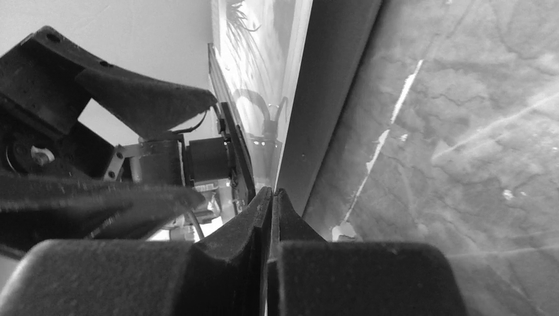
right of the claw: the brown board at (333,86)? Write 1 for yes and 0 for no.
1

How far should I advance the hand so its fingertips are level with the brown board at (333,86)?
It's 2.0 centimeters.

